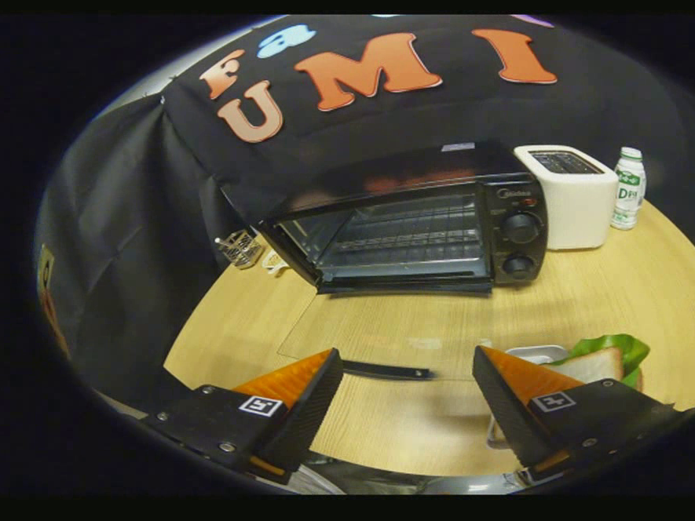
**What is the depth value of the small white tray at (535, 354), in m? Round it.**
0.20

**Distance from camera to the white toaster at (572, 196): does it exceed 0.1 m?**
yes

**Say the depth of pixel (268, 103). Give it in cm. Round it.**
75

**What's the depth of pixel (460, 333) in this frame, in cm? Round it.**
29

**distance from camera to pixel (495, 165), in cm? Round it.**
23

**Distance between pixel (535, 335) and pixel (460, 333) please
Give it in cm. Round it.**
10

